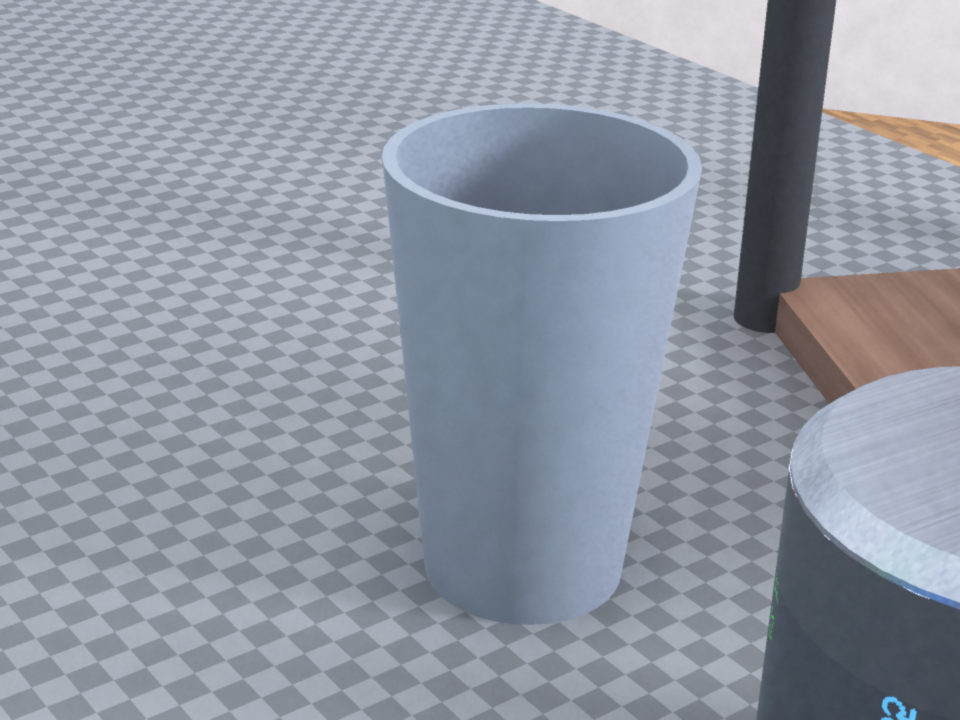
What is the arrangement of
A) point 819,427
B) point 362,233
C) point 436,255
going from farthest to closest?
point 362,233 > point 436,255 > point 819,427

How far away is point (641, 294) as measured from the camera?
0.37m

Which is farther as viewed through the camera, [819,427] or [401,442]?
[401,442]

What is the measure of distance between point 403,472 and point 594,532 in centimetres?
8.4

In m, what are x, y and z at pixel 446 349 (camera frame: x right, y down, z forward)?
(-0.007, -0.002, 0.373)

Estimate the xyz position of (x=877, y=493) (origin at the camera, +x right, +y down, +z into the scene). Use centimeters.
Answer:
(5.5, 1.8, 23.5)

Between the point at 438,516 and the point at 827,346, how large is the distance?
0.16 meters

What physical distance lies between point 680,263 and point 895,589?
0.16m

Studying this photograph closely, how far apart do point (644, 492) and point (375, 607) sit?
8.9cm

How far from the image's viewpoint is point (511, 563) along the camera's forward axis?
398mm

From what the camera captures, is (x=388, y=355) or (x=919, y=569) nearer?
(x=919, y=569)

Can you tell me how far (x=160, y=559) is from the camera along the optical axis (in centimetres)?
42.8

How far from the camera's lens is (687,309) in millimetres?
561

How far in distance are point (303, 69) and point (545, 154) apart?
37.7cm

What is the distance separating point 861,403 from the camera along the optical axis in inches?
10.14

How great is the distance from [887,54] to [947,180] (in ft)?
8.10

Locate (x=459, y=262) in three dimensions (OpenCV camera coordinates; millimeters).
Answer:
(-4, -20, 358)

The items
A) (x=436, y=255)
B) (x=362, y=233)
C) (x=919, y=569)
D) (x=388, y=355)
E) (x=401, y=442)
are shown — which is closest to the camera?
(x=919, y=569)

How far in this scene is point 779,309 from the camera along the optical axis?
542 millimetres

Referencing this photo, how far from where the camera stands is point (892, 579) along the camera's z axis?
0.739 feet

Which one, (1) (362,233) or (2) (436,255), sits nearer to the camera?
(2) (436,255)

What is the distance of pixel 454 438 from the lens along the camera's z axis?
0.39m

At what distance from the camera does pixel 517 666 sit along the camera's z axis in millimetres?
394
